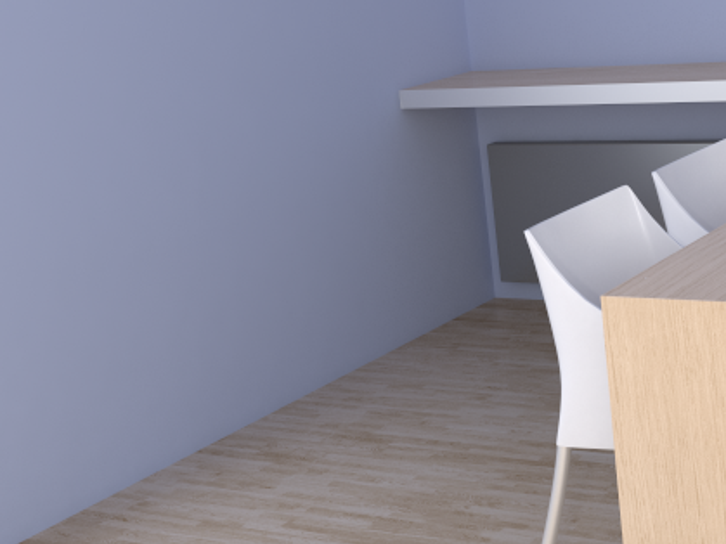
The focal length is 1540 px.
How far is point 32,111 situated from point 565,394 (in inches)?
64.2

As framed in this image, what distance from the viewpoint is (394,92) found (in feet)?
16.7

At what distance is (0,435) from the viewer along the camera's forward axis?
3838 millimetres

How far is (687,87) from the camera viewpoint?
4.49m

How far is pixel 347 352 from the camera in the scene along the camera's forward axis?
4.94 metres

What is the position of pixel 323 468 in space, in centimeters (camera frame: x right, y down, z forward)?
(-10, 52, 412)

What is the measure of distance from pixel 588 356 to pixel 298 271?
193 centimetres

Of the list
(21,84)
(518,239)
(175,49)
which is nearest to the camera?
(21,84)

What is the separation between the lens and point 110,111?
407cm

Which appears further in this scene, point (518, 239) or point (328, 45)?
point (518, 239)

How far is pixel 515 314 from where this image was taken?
5.39 metres

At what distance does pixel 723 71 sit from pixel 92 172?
75.7 inches

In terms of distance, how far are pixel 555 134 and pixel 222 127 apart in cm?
140

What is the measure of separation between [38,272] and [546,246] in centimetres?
144

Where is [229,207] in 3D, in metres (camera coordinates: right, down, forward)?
(-0.38, -0.19, 4.46)

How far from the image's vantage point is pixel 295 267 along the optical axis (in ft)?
15.5

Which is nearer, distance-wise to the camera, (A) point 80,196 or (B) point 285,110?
(A) point 80,196

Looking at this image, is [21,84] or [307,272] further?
[307,272]

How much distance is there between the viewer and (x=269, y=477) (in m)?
4.11

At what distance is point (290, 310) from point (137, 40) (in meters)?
1.00

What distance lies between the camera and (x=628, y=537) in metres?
2.77

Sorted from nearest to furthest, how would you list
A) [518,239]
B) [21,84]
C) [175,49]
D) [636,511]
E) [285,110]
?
[636,511]
[21,84]
[175,49]
[285,110]
[518,239]

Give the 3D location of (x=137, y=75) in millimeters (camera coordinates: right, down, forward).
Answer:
(-594, -524, 4148)
